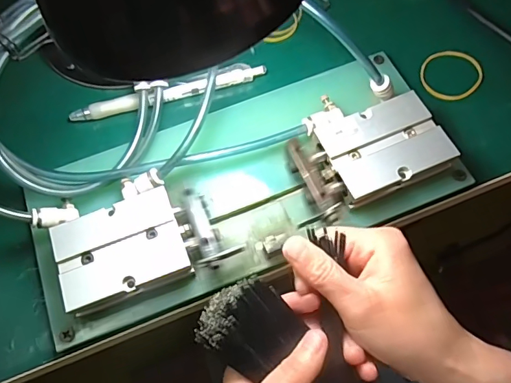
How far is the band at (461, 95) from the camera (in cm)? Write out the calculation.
Edges: (419, 76), (483, 76)
Actual span across the line of sight ~ 4.8 cm
Apparent span = 483 - 419 = 64 px
Focal length ~ 440 px
Distance from the camera = focal length * actual span / apparent span = 440 * 4.8 / 64 = 33.0 cm
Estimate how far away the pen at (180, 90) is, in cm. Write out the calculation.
Edges: (68, 116), (266, 67)
Actual span across the line of sight ~ 15.3 cm
Apparent span = sqrt((266 - 68)**2 + (116 - 67)**2) = 204 px
Distance from the camera = focal length * actual span / apparent span = 440 * 15.3 / 204 = 33.0 cm
